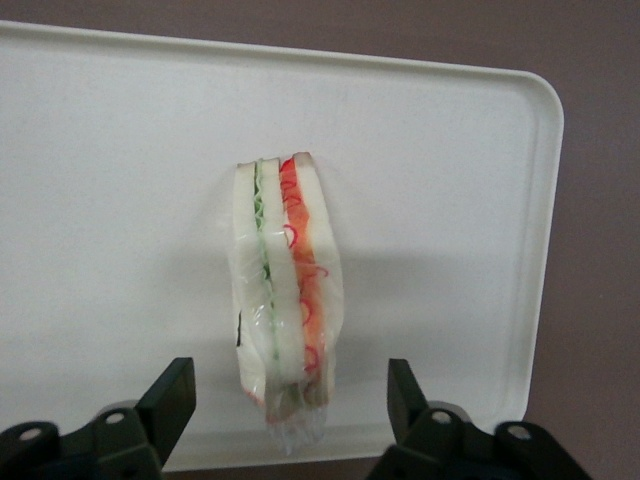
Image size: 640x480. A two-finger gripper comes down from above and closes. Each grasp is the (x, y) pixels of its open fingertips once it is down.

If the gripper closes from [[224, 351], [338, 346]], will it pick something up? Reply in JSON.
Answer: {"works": true}

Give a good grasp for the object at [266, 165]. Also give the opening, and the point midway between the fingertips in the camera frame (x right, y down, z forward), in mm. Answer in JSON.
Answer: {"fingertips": [[212, 312], [358, 295]], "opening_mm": 75, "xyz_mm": [-18, 30, 200]}

